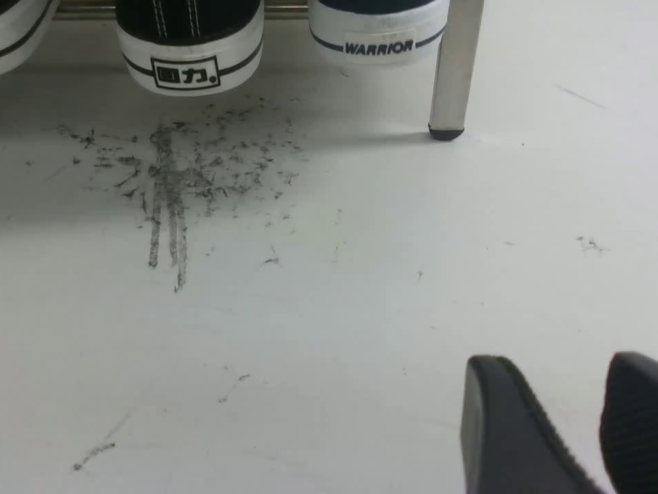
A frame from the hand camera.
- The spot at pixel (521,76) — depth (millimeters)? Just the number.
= 449
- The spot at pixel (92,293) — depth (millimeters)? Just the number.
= 294
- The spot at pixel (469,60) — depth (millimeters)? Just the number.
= 346
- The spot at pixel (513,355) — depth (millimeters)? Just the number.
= 267
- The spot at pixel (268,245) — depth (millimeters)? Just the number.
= 319
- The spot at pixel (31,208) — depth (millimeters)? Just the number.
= 340
